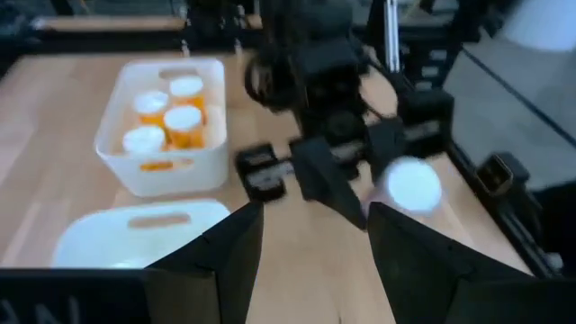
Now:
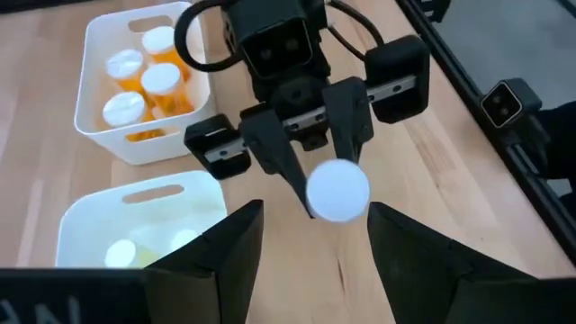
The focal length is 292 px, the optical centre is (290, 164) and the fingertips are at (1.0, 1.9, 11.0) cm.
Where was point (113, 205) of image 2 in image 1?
[117, 227]
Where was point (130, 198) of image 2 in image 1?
[135, 221]
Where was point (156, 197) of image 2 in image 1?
[161, 224]
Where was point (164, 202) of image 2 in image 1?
[169, 230]
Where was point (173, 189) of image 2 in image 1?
[180, 217]
